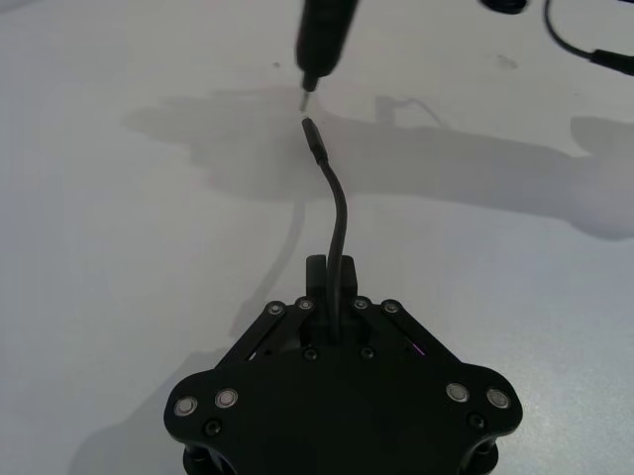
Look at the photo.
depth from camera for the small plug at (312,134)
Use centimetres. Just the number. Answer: 25.7
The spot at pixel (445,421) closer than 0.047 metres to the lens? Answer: no
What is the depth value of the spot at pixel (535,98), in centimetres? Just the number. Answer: 30.4
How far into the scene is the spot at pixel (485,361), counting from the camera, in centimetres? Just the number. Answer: 19.1
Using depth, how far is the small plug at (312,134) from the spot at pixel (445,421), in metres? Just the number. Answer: 0.202
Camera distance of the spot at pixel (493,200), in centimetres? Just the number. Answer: 24.6
